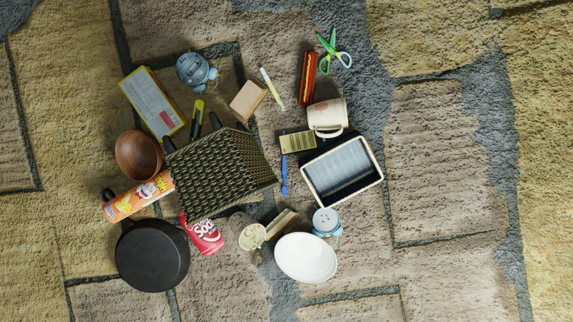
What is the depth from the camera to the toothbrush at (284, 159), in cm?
115.3
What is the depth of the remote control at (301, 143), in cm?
113.0
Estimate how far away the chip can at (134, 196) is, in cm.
115.3
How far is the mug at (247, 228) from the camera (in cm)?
114.4
